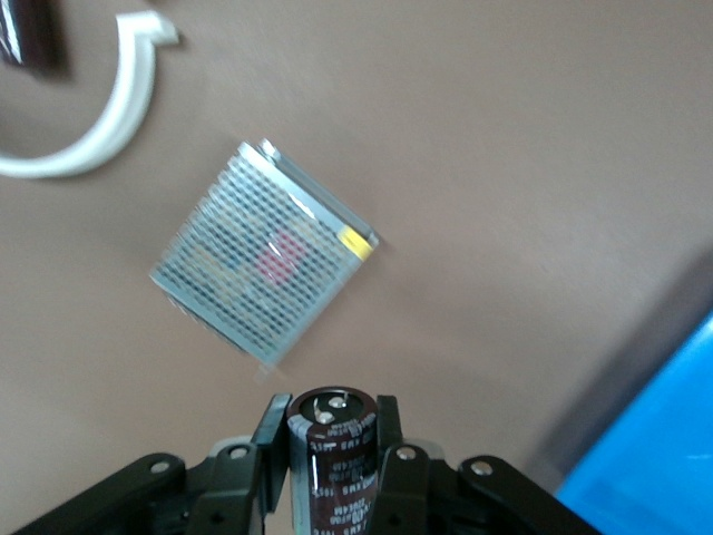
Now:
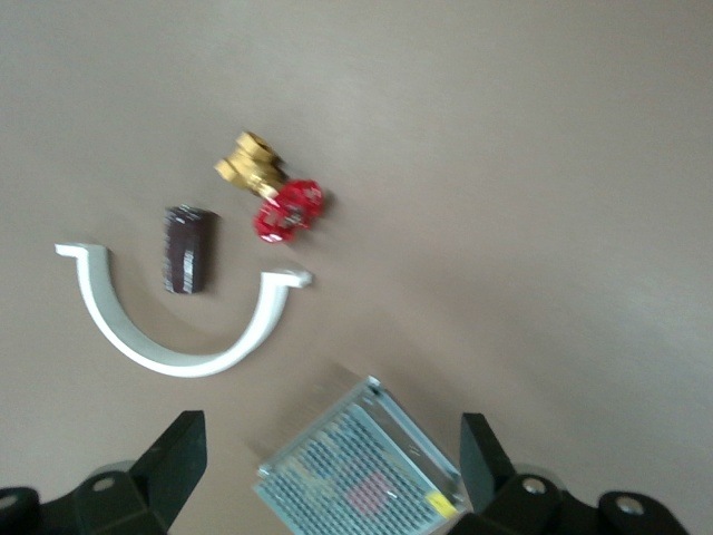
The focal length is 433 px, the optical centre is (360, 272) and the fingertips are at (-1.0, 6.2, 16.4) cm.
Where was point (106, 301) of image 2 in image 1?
out of view
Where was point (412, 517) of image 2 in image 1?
[328, 265]
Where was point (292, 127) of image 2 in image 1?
out of view
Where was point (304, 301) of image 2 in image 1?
[177, 69]
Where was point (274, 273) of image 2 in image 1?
[130, 17]
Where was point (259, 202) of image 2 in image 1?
out of view
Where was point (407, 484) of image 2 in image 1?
[318, 228]
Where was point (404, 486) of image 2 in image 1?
[316, 232]
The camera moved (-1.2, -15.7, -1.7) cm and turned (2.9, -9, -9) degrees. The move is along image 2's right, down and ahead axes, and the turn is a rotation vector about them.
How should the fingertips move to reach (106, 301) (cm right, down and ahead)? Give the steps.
In image 1: out of view, so can't triangulate
Estimated depth ≈ 34.6 cm
Right of the camera ≈ -20.5 cm
Down from the camera ≈ 2.4 cm
Offset = (right, down, depth) − fingertips = (-20.5, 2.4, 34.6) − (-1.0, 6.2, 16.4) = (-19.5, -3.8, 18.2) cm
Between the fingers? no
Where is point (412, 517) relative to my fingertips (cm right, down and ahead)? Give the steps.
In image 1: (328, 265)
Lens distortion: small
Corrected for the turn = (328, 265) rotated by (-2.9, 9, 9) degrees = (396, 287)
Disparity in y = 287 − 517 = -230 px
Pixels from centre = 287 − 272 = 15 px
Depth = (focal length × move down − pixels from centre × move ahead) / disparity = (433 × (-15.7) − 15 × (-1.7)) / (-230) = (-6798.1 − (-25.5)) / (-230) = -6772.6 / (-230) = 29.4 cm
Right of the camera ≈ 3.6 cm
Down from the camera ≈ 16.8 cm
Offset = (right, down, depth) − fingertips = (3.6, 16.8, 29.4) − (-1.0, 6.2, 16.4) = (4.6, 10.6, 13.0) cm
Between the fingers? no
